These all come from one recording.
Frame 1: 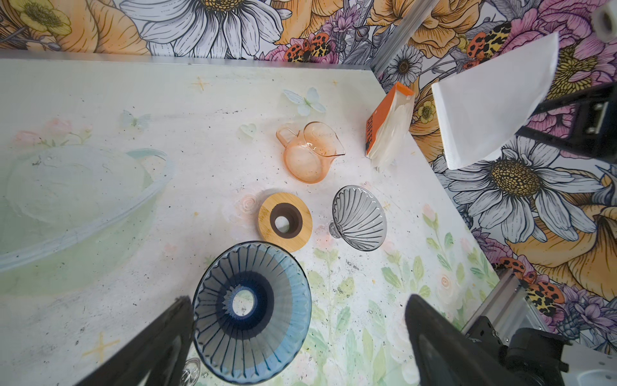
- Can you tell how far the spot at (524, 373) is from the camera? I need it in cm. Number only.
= 34.3
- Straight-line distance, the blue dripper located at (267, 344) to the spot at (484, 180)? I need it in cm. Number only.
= 71.8
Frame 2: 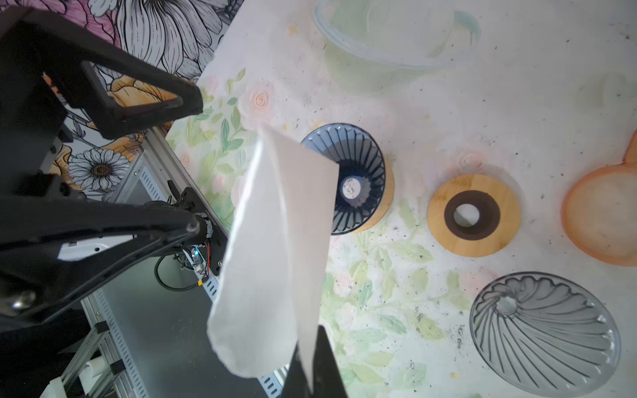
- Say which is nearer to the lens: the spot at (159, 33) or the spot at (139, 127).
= spot at (139, 127)
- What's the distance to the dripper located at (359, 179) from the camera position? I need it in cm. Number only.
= 26.2
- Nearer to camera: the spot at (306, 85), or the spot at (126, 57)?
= spot at (126, 57)
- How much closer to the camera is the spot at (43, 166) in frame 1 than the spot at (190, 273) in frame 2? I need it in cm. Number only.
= 21.3
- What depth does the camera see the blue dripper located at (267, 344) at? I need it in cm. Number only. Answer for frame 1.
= 19.1
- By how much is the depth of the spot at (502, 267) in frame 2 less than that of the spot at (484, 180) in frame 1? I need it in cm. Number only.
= 32.8
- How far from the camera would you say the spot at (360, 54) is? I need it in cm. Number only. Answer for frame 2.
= 37.3
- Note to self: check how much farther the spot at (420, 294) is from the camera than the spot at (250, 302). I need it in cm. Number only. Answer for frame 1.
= 22.1
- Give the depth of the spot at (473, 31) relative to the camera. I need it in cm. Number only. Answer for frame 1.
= 57.2
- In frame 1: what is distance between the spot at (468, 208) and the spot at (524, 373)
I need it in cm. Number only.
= 42.4
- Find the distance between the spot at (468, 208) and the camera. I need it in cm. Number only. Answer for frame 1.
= 67.1
